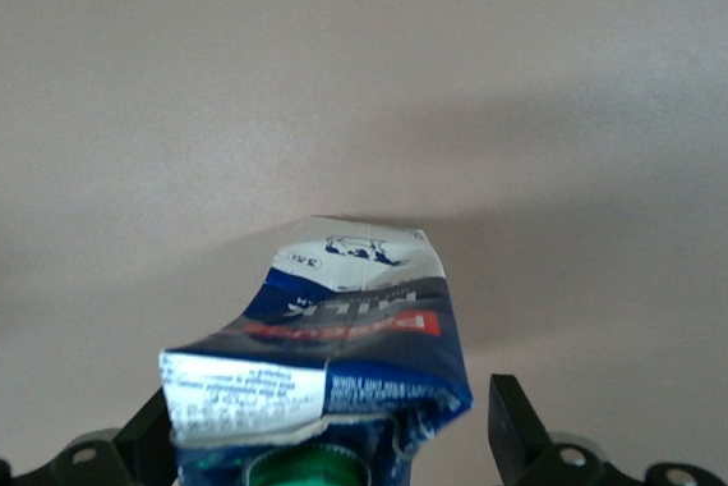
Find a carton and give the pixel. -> (335, 343)
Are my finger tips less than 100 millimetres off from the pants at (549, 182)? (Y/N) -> no pants in this image
